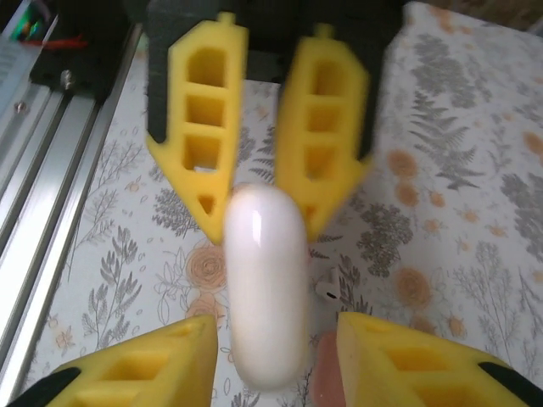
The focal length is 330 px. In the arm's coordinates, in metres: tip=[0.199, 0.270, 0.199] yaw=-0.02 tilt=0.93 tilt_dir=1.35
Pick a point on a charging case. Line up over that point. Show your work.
Charging case: pixel (263, 288)
Spot straight below the gripper: (278, 329)
Gap right in the image ~ -0.007 m
Gap up in the image ~ 0.009 m
Image right, in the arm's axes = (cos(yaw), sin(yaw)) = (cos(-0.02), sin(-0.02)) = (1.000, -0.020)
Image up, in the arm's axes = (-sin(yaw), cos(yaw)) = (0.020, 1.000)
Move = gap right * image right + gap up * image up = -0.007 * (1.000, -0.020) + 0.009 * (0.020, 1.000) = (-0.007, 0.009) m
Target = tip + move = (0.199, 0.270) + (-0.007, 0.009) = (0.192, 0.279) m
Length of the move = sqrt((-0.007)**2 + 0.009**2) = 0.011 m
Lined up before moving (within 0.02 m)? 0.011 < 0.02, so yes
